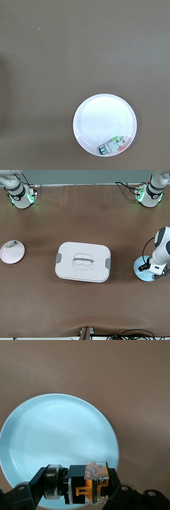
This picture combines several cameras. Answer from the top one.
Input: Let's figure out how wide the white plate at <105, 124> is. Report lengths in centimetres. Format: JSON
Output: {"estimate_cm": 18.5}
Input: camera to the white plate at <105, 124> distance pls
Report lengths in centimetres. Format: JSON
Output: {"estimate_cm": 62.4}
